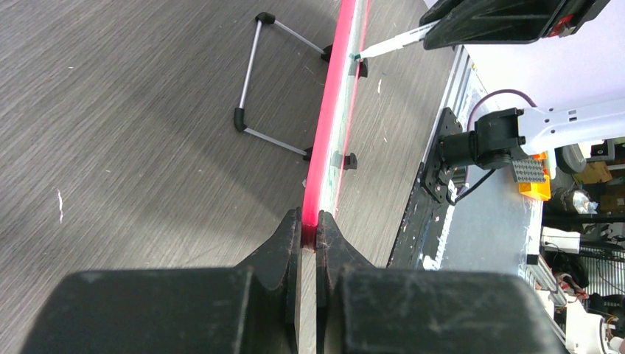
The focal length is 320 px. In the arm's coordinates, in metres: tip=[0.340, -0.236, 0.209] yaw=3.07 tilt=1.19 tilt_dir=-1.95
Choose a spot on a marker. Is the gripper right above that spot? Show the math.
Marker: at (413, 36)
Going straight down, the gripper lands at: (183, 231)
Gap right in the picture ~ 0.102 m
Gap up in the picture ~ 0.145 m
Picture right, in the arm's axes = (cos(yaw), sin(yaw)) = (cos(3.07), sin(3.07)) = (-0.997, 0.072)
Picture up, in the arm's axes = (-sin(yaw), cos(yaw)) = (-0.072, -0.997)
Move = gap right * picture right + gap up * picture up = 0.102 * (-0.997, 0.072) + 0.145 * (-0.072, -0.997) = (-0.112, -0.137) m
Goal = tip + move = (0.340, -0.236) + (-0.112, -0.137) = (0.228, -0.373) m
Distance to move = sqrt((-0.112)**2 + (-0.137)**2) = 0.177 m
Lined up (within 0.02 m)? 0.177 >= 0.02, so no
